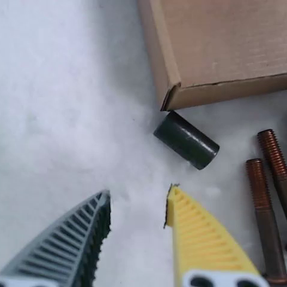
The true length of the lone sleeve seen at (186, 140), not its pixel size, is 4 cm.
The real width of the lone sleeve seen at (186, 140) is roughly 2 cm.
